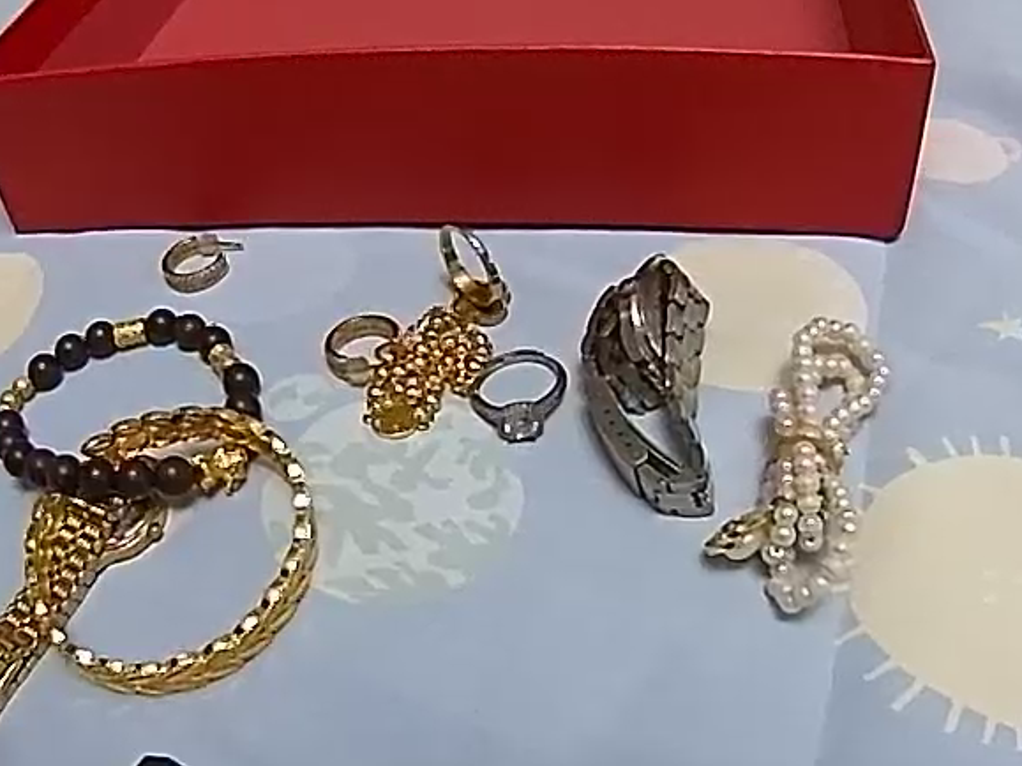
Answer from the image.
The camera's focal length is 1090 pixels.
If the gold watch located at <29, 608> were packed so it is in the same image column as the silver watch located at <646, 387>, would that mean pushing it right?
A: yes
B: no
A
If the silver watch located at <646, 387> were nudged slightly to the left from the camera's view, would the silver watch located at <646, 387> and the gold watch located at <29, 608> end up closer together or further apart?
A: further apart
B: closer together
B
